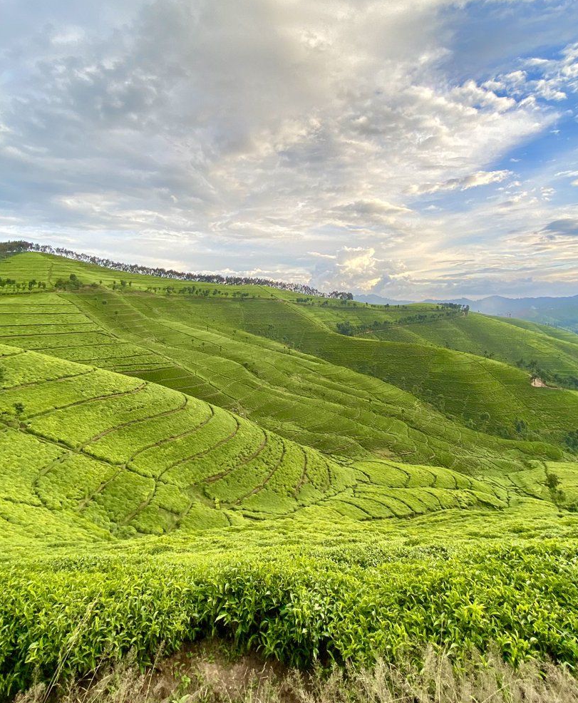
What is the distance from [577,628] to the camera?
672 centimetres

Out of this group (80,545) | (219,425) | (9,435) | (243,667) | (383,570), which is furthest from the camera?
(219,425)

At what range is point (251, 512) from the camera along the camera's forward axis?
1809 inches

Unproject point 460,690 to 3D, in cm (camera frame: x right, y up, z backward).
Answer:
(269, -539, -543)

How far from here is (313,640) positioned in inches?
258

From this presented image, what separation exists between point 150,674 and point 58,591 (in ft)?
10.3

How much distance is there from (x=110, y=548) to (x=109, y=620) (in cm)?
1842

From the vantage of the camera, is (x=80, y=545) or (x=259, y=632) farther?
(x=80, y=545)

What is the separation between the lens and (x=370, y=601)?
7.45m

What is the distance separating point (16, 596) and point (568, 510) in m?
84.7

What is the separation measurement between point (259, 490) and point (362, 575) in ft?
150

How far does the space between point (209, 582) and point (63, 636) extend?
299cm

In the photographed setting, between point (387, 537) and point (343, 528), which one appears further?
point (343, 528)

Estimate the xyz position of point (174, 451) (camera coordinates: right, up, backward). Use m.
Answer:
(-18.16, -16.03, -52.29)

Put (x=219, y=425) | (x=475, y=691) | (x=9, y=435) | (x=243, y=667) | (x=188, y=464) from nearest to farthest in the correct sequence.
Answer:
(x=475, y=691) → (x=243, y=667) → (x=9, y=435) → (x=188, y=464) → (x=219, y=425)

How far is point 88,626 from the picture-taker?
656 cm

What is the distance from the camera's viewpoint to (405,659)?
6081 millimetres

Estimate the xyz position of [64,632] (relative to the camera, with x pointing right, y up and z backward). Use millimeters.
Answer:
(-4404, -5517, -6512)

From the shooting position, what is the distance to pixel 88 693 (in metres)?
5.70

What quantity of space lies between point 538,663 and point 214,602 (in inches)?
243

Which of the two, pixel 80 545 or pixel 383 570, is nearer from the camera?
pixel 383 570

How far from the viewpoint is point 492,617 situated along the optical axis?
22.8 feet

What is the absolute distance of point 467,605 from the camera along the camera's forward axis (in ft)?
23.4
